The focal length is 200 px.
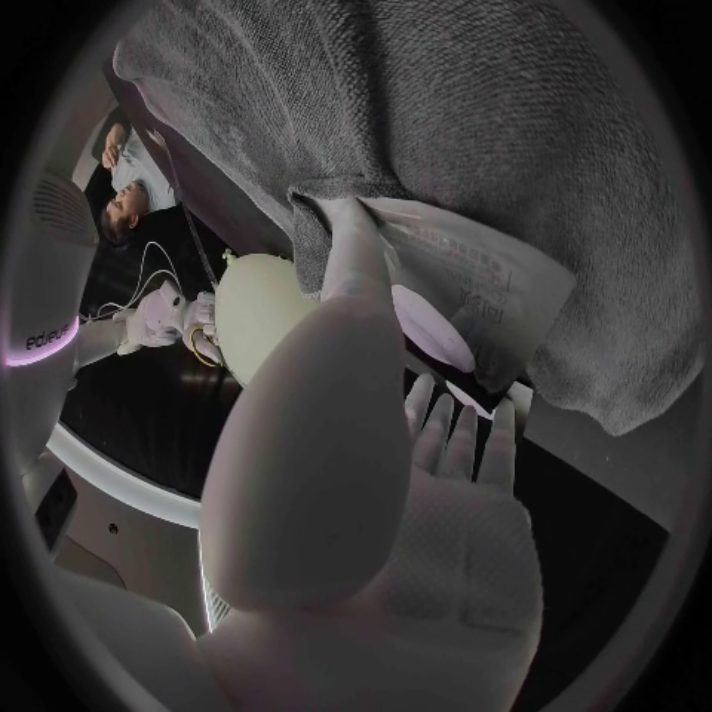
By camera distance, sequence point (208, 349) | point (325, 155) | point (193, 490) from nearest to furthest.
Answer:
point (325, 155) → point (208, 349) → point (193, 490)

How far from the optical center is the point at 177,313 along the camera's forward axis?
32.3cm

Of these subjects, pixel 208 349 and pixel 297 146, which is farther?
pixel 208 349

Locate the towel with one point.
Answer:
(445, 120)

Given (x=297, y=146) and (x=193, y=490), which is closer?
(x=297, y=146)

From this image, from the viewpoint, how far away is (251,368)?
0.257 m

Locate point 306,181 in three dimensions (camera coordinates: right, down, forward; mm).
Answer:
(-30, -80, 99)

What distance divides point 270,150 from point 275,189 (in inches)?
1.40

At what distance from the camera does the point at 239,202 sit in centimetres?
20.8

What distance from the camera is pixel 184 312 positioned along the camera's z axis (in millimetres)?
339

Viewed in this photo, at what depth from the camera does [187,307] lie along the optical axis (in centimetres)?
34.9

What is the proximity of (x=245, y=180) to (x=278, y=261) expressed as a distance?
0.126 m

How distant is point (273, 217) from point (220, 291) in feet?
0.432

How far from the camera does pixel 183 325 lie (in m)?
0.336

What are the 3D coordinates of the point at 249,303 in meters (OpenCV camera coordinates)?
(-0.138, -0.053, 0.233)

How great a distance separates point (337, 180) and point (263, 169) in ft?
0.233

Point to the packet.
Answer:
(475, 284)

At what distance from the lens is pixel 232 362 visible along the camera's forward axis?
25.1 centimetres

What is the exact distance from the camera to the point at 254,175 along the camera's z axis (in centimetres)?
11.9
